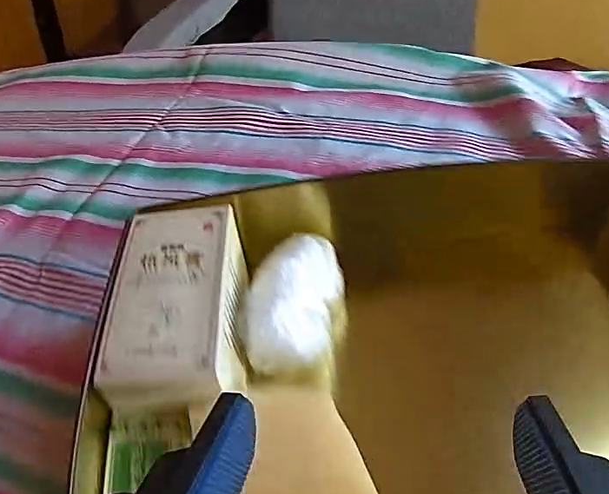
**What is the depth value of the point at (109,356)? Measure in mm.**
196

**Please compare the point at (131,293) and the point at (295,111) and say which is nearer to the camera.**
point at (131,293)

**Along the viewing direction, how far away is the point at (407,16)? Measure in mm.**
864

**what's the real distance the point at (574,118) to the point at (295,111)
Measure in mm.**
214

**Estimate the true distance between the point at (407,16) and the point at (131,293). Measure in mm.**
812

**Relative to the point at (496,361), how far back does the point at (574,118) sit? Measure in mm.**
122

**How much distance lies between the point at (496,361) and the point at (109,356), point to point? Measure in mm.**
169

